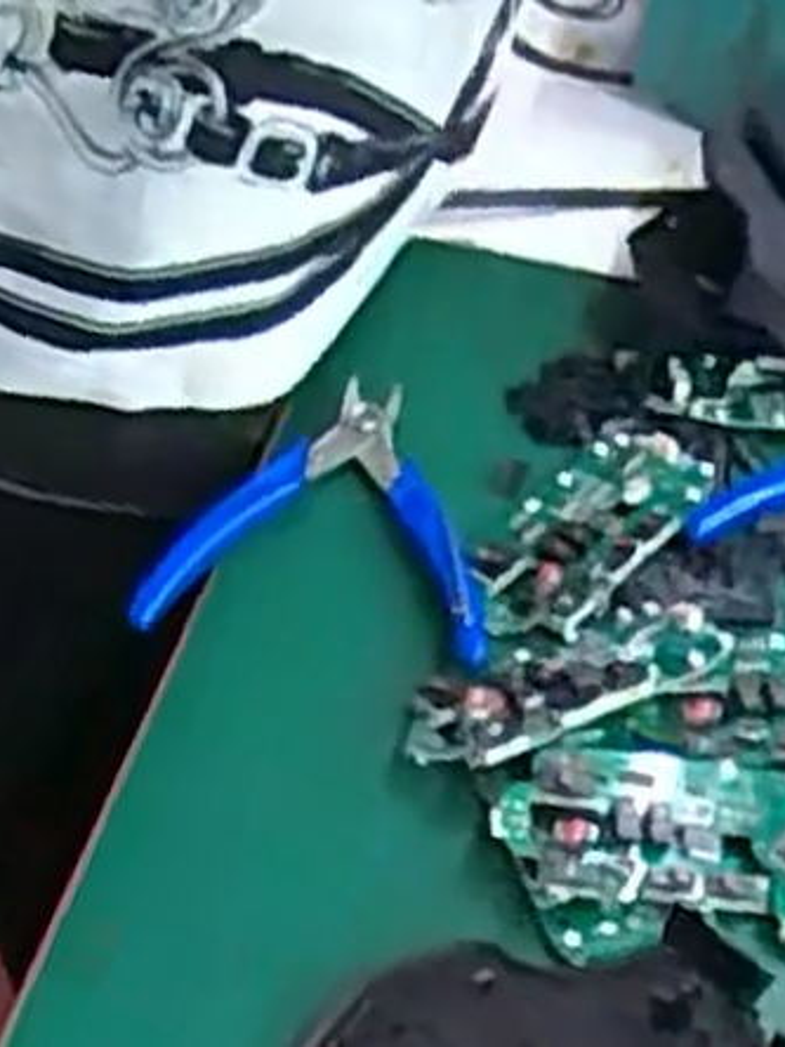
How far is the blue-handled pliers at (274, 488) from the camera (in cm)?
55.4
